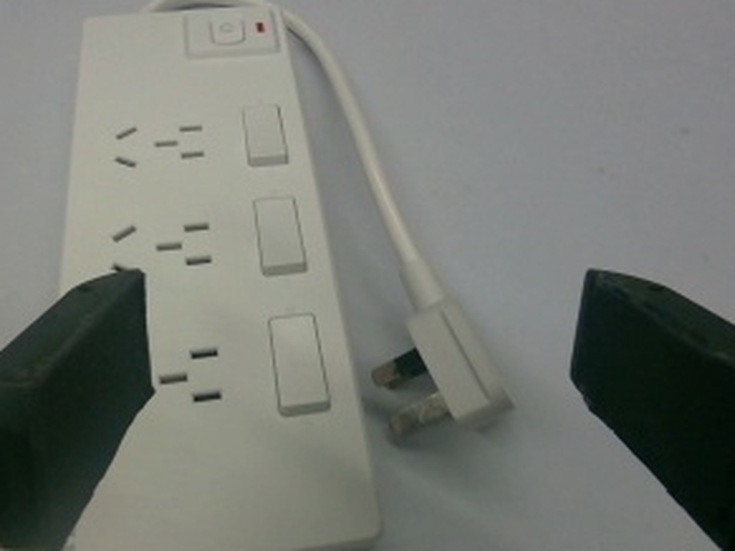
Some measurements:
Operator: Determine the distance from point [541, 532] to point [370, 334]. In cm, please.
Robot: 7.8 centimeters
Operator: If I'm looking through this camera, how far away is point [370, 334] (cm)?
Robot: 19.2 centimeters
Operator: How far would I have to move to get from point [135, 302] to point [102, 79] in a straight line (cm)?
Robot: 15.8 centimeters
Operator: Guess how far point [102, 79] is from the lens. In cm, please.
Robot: 20.3 centimeters
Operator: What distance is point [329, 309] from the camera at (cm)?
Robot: 16.8 centimeters
